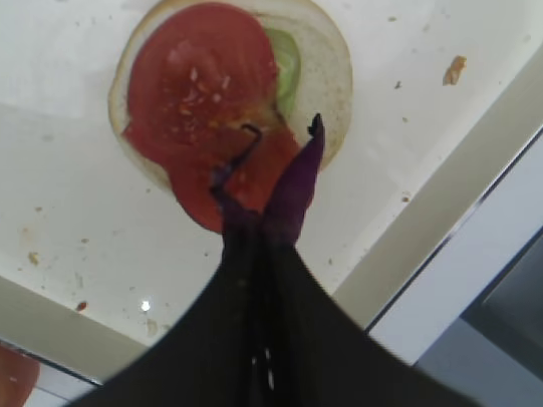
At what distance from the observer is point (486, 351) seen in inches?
15.28

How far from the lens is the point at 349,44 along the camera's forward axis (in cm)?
19.9

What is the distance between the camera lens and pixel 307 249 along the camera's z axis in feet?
0.77

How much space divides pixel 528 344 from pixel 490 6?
0.29m

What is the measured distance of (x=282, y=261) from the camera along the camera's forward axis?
107mm

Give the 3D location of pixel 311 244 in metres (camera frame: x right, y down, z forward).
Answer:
(0.019, 0.019, 0.235)

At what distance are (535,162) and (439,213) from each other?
58mm

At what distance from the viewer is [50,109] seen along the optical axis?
19.0 centimetres

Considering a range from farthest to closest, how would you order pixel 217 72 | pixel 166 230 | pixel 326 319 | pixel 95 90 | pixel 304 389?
pixel 166 230 → pixel 95 90 → pixel 217 72 → pixel 326 319 → pixel 304 389

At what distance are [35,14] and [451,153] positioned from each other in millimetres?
183

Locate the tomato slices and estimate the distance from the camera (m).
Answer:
(198, 71), 0.167 m

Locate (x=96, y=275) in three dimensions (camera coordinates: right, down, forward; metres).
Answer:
(-0.079, 0.032, 0.223)

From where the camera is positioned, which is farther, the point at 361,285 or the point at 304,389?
the point at 361,285

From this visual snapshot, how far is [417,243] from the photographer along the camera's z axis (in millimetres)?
226

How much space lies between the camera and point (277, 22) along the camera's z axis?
0.568 feet

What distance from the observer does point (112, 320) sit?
234 mm

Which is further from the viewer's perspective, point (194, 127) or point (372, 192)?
point (372, 192)

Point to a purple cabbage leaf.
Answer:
(296, 184)
